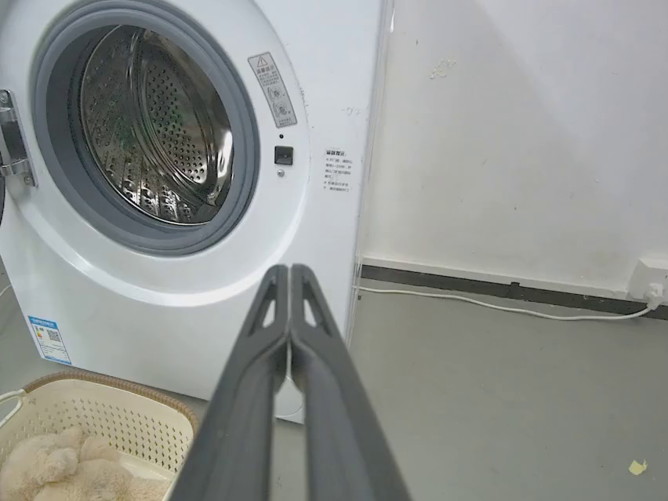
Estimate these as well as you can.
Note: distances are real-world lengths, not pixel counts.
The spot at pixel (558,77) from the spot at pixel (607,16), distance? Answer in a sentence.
The estimated distance from the spot at pixel (607,16) to the spot at pixel (558,77) is 12.2 cm.
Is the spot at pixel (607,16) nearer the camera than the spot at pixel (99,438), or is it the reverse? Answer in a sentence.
Of the spot at pixel (607,16) and the spot at pixel (99,438), nearest the camera position is the spot at pixel (99,438).
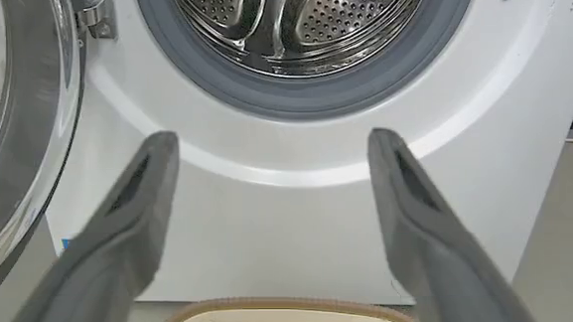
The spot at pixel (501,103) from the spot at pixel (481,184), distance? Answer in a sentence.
The estimated distance from the spot at pixel (481,184) to the spot at pixel (501,103) is 10.4 cm.
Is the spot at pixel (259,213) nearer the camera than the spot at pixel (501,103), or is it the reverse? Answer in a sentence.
Of the spot at pixel (259,213) and the spot at pixel (501,103), nearest the camera position is the spot at pixel (501,103).
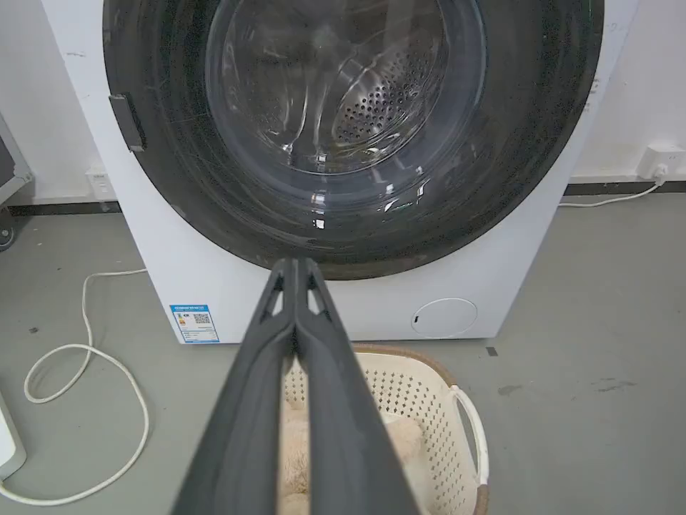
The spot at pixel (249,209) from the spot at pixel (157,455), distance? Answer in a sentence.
The estimated distance from the spot at pixel (157,455) to the spot at pixel (249,209) is 41.7 cm.
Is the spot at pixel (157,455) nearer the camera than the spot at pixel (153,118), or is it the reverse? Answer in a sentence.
Of the spot at pixel (157,455) and the spot at pixel (153,118), nearest the camera position is the spot at pixel (153,118).
